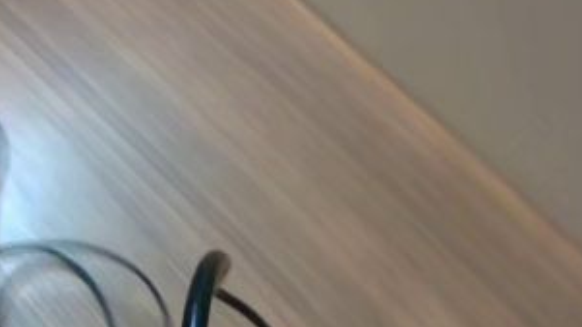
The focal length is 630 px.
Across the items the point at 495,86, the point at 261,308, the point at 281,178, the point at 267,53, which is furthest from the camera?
the point at 267,53

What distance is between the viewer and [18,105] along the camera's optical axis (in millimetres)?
474

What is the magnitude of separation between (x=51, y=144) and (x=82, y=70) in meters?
0.08

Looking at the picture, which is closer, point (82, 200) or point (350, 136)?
point (82, 200)

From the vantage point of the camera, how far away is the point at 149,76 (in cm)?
52.5

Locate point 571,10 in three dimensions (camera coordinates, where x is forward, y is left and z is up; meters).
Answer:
(0.468, -0.188, 0.103)

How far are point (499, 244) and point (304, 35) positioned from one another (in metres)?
0.25

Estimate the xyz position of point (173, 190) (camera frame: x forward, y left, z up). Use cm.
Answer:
(46.9, 9.0, -2.1)

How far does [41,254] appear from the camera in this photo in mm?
410

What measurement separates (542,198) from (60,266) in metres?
0.39

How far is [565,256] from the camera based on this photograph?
0.53 m

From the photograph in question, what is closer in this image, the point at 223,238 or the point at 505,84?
the point at 223,238

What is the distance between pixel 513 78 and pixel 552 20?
0.182 ft

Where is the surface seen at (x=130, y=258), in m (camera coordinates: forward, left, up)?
(0.427, 0.113, -0.067)

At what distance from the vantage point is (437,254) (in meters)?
0.50

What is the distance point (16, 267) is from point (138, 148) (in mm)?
134

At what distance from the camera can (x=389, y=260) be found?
487mm

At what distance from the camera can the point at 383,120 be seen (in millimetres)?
567

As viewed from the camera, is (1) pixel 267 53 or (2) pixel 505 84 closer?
(2) pixel 505 84

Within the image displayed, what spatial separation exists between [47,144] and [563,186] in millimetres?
408

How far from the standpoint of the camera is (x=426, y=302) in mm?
474

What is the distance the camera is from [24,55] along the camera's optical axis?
503mm

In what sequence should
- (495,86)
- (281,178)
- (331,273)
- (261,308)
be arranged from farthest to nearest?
(495,86) > (281,178) > (331,273) > (261,308)
